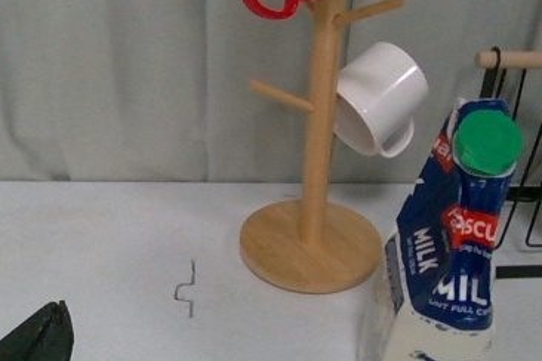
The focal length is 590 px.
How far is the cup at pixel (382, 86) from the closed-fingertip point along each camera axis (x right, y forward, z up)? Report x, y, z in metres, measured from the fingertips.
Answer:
0.094, 0.353, 0.096
